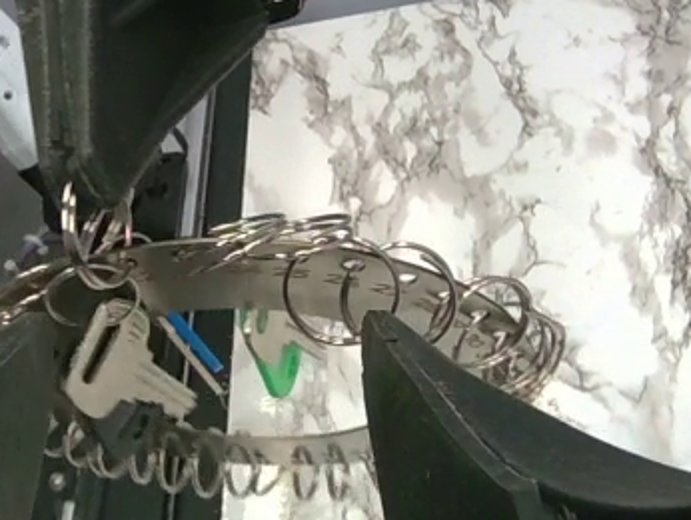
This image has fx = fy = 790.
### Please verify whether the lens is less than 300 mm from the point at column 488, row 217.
No.

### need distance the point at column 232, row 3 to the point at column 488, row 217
Approximately 416 mm.

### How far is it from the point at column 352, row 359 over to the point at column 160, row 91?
Approximately 388 mm.

